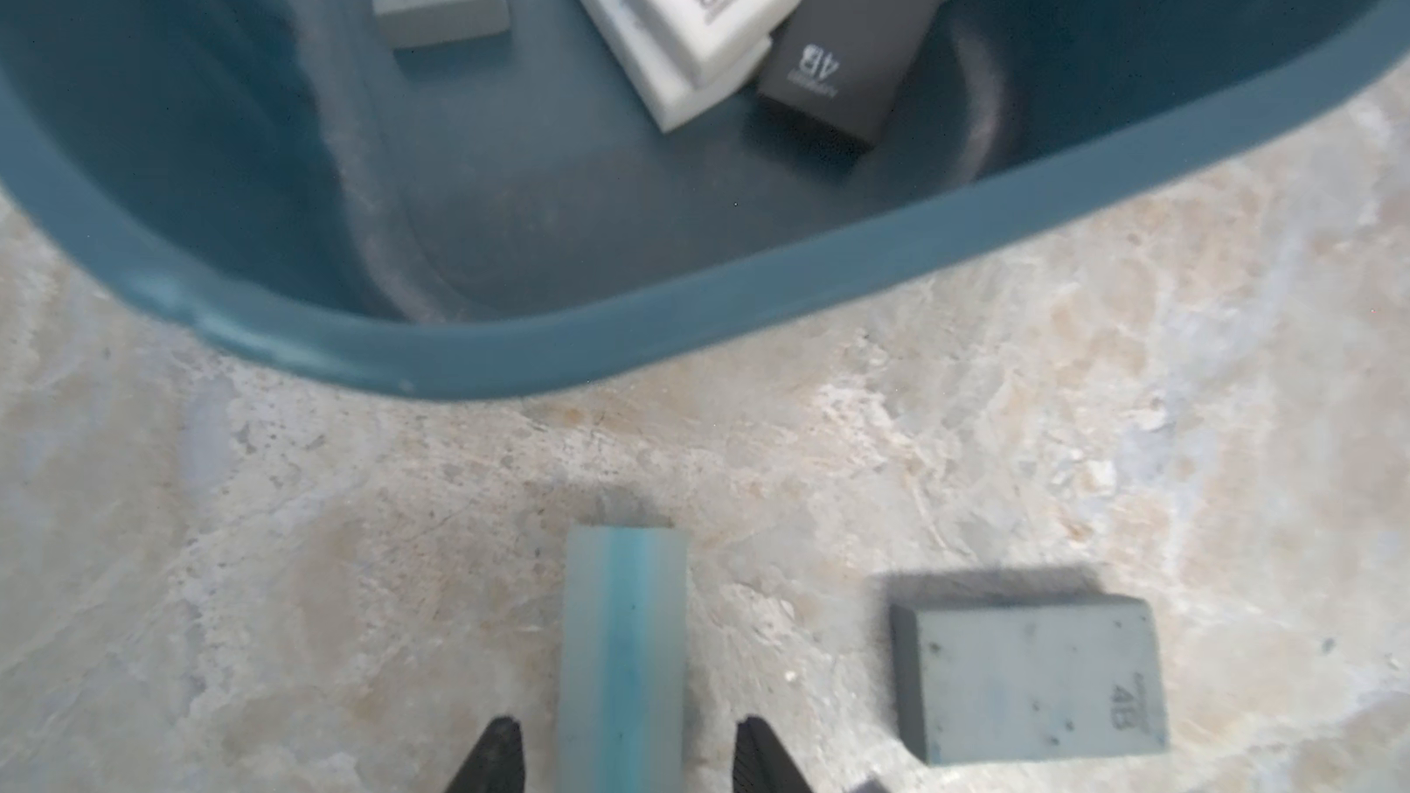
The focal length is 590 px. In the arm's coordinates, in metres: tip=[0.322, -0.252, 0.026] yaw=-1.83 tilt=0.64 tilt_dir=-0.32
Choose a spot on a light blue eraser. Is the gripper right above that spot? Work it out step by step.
Light blue eraser: at (622, 593)
Spot straight below the gripper: (632, 739)
Error right in the image ≈ -0.002 m
Error up in the image ≈ 0.021 m
Image right, in the arm's axes = (cos(yaw), sin(yaw)) = (cos(-1.83), sin(-1.83)) = (-0.256, -0.967)
Image up, in the arm's axes = (-sin(yaw), cos(yaw)) = (0.967, -0.256)
Move = error right * image right + error up * image up = -0.002 * (-0.256, -0.967) + 0.021 * (0.967, -0.256) = (0.021, -0.003) m
New position = tip + move = (0.322, -0.252) + (0.021, -0.003) = (0.343, -0.255) m
Length of the move = sqrt(0.021^2 + (-0.003)^2) = 0.021 m
Lined up (within 0.02 m)? 0.021 >= 0.02, so no
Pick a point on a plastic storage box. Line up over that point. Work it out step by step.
Plastic storage box: at (436, 221)
Spot straight below the gripper: (632, 739)
Error right in the image ≈ -0.037 m
Error up in the image ≈ 0.086 m
Image right, in the arm's axes = (cos(yaw), sin(yaw)) = (cos(-1.83), sin(-1.83)) = (-0.256, -0.967)
Image up, in the arm's axes = (-sin(yaw), cos(yaw)) = (0.967, -0.256)
Move = error right * image right + error up * image up = -0.037 * (-0.256, -0.967) + 0.086 * (0.967, -0.256) = (0.093, 0.014) m
New position = tip + move = (0.322, -0.252) + (0.093, 0.014) = (0.415, -0.238) m
Length of the move = sqrt(0.093^2 + 0.014^2) = 0.094 m
Already lined up (within 0.02 m)? 0.094 >= 0.02, so no
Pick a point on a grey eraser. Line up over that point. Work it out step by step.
Grey eraser: at (1019, 680)
Spot straight below the gripper: (632, 739)
Error right in the image ≈ 0.069 m
Error up in the image ≈ 0.006 m
Image right, in the arm's axes = (cos(yaw), sin(yaw)) = (cos(-1.83), sin(-1.83)) = (-0.256, -0.967)
Image up, in the arm's axes = (-sin(yaw), cos(yaw)) = (0.967, -0.256)
Move = error right * image right + error up * image up = 0.069 * (-0.256, -0.967) + 0.006 * (0.967, -0.256) = (-0.012, -0.068) m
New position = tip + move = (0.322, -0.252) + (-0.012, -0.068) = (0.310, -0.320) m
Length of the move = sqrt((-0.012)^2 + (-0.068)^2) = 0.069 m
Already lined up (within 0.02 m)? 0.069 >= 0.02, so no
